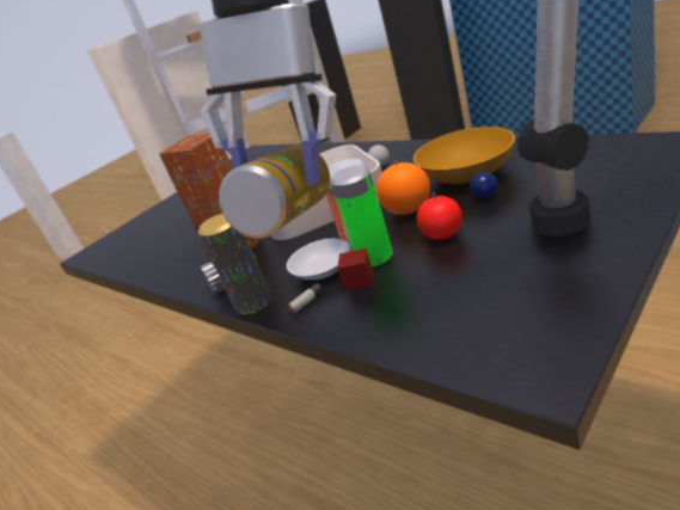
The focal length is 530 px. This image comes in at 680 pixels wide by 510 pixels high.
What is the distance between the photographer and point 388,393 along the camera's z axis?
4.829 ft

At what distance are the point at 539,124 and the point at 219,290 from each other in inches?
19.07

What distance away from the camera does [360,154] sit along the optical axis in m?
1.004

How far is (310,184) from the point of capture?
1.638ft

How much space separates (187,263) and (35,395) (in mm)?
1456

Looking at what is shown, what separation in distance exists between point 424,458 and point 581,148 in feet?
2.889

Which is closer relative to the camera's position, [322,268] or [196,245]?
[322,268]

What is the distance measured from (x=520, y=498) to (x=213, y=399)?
946 mm

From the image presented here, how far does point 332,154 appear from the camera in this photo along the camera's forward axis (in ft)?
3.454

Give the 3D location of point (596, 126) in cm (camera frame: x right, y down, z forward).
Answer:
(115.5, -58.1, 243.5)

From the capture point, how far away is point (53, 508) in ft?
4.795

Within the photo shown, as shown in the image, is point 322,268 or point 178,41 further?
point 178,41

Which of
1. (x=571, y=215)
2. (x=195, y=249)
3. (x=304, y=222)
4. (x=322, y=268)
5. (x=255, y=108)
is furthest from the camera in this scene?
(x=255, y=108)

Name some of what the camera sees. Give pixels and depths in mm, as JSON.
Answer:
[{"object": "can", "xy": [270, 192], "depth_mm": 455}, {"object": "bowl", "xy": [317, 258], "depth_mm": 794}, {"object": "cube", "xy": [355, 269], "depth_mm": 687}]

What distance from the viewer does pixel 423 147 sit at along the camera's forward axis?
937 mm

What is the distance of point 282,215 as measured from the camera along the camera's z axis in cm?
46.1

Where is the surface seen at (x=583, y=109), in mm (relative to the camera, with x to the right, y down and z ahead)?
(1093, -655, 2429)

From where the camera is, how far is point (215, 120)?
514mm
